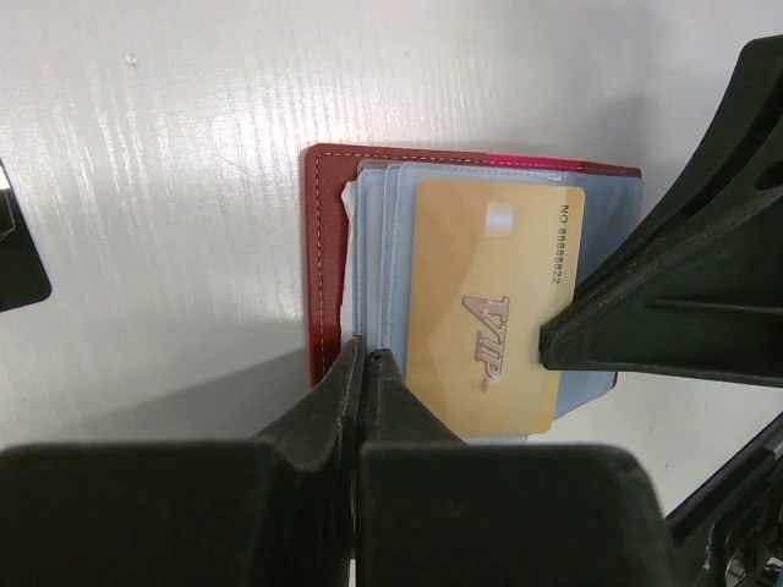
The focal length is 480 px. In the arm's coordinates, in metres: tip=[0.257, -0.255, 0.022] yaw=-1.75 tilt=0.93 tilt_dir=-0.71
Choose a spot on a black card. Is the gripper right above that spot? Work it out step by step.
Black card: pixel (26, 286)
Spot straight below the gripper: (360, 354)
Offset right in the picture ≈ -0.085 m
Offset up in the picture ≈ 0.026 m
Picture right, in the arm's axes = (cos(yaw), sin(yaw)) = (cos(-1.75), sin(-1.75)) = (-0.178, -0.984)
Picture up, in the arm's axes = (-sin(yaw), cos(yaw)) = (0.984, -0.178)
Move = offset right × picture right + offset up × picture up = -0.085 × (-0.178, -0.984) + 0.026 × (0.984, -0.178) = (0.041, 0.079) m
Target = tip + move = (0.257, -0.255) + (0.041, 0.079) = (0.298, -0.176) m
Distance to move = √(0.041² + 0.079²) = 0.089 m
Lined up (within 0.02 m)? 0.089 ≥ 0.02, so no
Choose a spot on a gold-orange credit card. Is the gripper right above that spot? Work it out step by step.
Gold-orange credit card: pixel (496, 245)
Spot straight below the gripper: (360, 354)
Offset right in the picture ≈ 0.031 m
Offset up in the picture ≈ 0.035 m
Picture right, in the arm's axes = (cos(yaw), sin(yaw)) = (cos(-1.75), sin(-1.75)) = (-0.178, -0.984)
Picture up, in the arm's axes = (-sin(yaw), cos(yaw)) = (0.984, -0.178)
Move = offset right × picture right + offset up × picture up = 0.031 × (-0.178, -0.984) + 0.035 × (0.984, -0.178) = (0.029, -0.037) m
Target = tip + move = (0.257, -0.255) + (0.029, -0.037) = (0.286, -0.292) m
Distance to move = √(0.029² + (-0.037)²) = 0.047 m
Lined up (within 0.02 m)? 0.047 ≥ 0.02, so no
